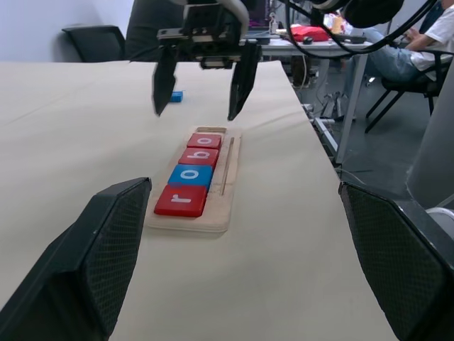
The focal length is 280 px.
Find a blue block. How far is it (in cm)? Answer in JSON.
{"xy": [185, 174], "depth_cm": 21.3}
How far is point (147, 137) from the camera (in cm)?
30.5
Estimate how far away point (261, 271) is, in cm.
15.2
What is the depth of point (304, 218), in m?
0.193
